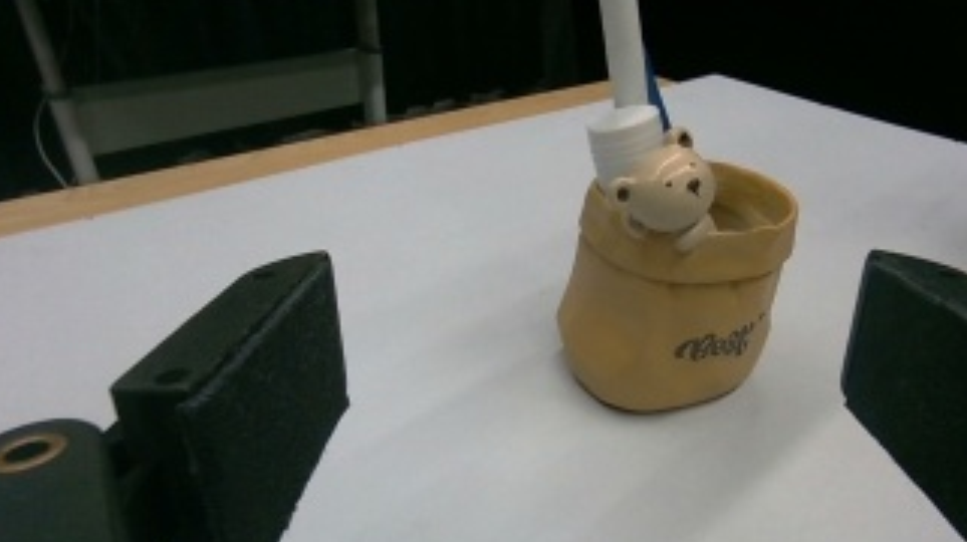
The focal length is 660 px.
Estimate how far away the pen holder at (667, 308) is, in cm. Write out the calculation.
True size ≈ 7.5 cm
Edges: (576, 262), (769, 309)
Size in pixels = √((769 − 576)² + (309 − 262)²) = 199 px
Depth = focal length × true size / size in pixels = 660 × 7.5 / 199 = 24.9 cm
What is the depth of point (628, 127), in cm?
21.9
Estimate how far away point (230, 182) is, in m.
0.45
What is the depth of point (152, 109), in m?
1.56
